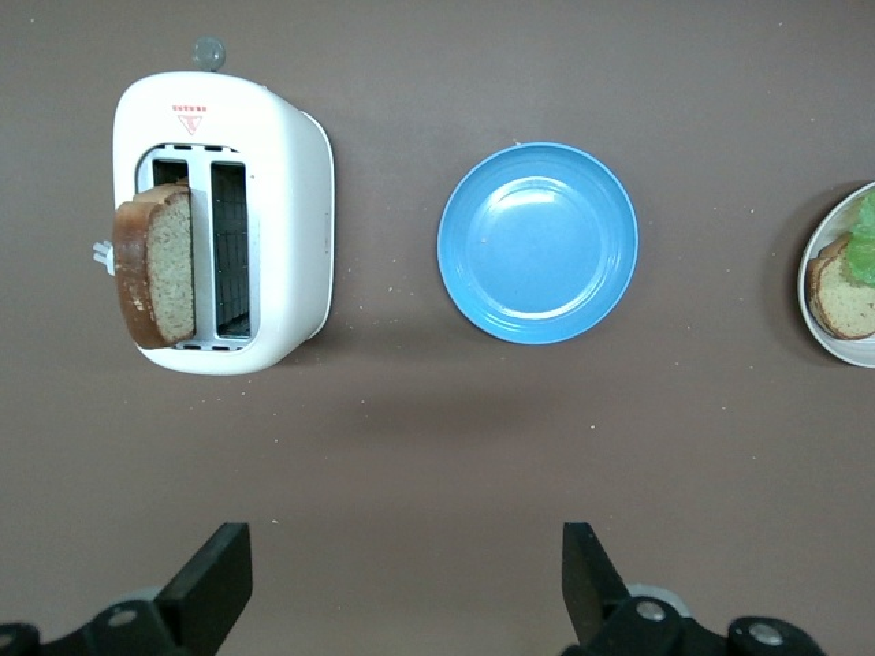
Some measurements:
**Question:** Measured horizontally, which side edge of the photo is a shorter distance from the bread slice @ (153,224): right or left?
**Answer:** Left

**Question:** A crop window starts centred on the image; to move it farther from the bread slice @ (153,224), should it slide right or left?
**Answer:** Right

